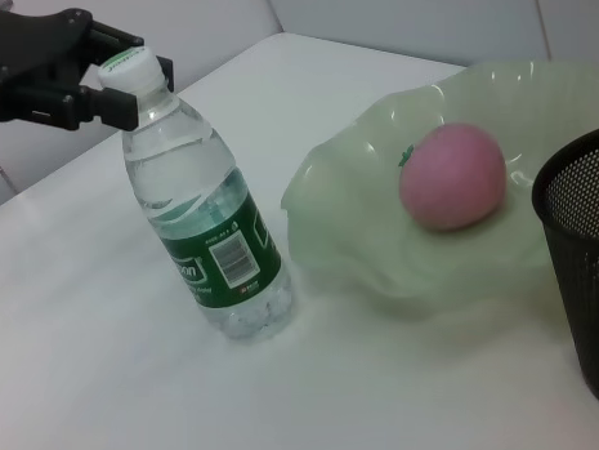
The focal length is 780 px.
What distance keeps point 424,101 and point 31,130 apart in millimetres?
495

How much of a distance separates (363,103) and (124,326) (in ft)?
0.94

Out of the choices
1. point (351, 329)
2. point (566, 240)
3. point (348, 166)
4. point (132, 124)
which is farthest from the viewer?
point (348, 166)

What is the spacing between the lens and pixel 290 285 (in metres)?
0.49

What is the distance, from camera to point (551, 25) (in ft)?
1.83

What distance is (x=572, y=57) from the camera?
0.56 m

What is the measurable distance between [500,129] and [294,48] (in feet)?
1.26

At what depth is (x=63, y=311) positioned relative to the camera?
59.6 cm

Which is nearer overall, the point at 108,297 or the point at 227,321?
the point at 227,321

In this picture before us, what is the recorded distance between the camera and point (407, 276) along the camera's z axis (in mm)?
470

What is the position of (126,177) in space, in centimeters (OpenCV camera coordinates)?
(-16.6, -4.6, 75.1)

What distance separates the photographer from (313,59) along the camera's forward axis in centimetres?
80.9

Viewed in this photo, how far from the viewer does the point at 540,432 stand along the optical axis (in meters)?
0.35

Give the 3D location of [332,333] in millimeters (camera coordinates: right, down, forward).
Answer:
(20, 64, 458)

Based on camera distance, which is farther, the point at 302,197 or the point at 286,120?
the point at 286,120

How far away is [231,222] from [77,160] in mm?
455

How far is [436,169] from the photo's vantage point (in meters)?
0.46

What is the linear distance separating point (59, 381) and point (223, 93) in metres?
0.40

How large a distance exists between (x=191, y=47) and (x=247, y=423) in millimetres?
569

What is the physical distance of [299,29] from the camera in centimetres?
87.9

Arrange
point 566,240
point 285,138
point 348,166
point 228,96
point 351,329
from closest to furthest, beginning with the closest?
point 566,240, point 351,329, point 348,166, point 285,138, point 228,96

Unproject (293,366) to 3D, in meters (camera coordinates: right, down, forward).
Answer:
(-0.004, 0.082, 0.447)

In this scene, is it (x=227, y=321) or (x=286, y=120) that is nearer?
(x=227, y=321)
